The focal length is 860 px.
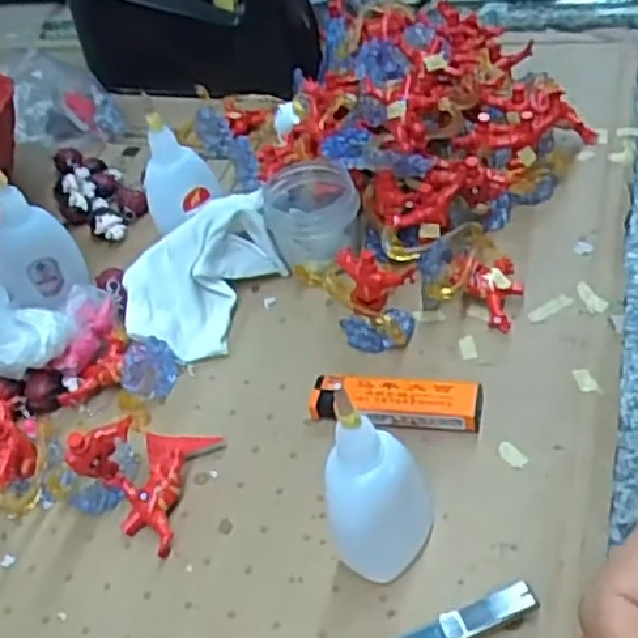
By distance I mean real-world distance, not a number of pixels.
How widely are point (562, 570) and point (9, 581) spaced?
242mm

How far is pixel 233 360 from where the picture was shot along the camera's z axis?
0.47m

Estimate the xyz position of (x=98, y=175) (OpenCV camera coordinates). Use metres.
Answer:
(-0.154, -0.100, 0.602)

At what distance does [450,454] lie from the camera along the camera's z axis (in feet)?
1.30

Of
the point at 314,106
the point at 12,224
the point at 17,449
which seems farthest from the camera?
the point at 314,106

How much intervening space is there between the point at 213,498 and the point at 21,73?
1.410 feet

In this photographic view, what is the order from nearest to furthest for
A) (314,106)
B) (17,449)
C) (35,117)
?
(17,449) → (314,106) → (35,117)

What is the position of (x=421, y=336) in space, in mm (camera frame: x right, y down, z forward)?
(53, 9, 449)

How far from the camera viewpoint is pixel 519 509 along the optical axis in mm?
368

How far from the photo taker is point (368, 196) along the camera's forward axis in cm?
51.7

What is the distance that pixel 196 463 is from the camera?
419mm

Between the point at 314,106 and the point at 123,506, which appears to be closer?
the point at 123,506

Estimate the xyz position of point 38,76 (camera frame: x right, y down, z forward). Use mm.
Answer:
(-216, -187, 661)

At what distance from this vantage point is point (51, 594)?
384 mm

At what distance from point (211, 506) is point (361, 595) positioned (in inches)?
3.34

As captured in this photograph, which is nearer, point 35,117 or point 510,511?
point 510,511

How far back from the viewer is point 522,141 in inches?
19.45

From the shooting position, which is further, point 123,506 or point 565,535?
point 123,506

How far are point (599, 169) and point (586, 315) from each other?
0.13 metres

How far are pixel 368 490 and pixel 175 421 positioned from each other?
147 millimetres

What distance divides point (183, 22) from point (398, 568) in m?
0.48

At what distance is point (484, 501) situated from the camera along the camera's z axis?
1.229 ft

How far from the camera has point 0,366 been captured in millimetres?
443
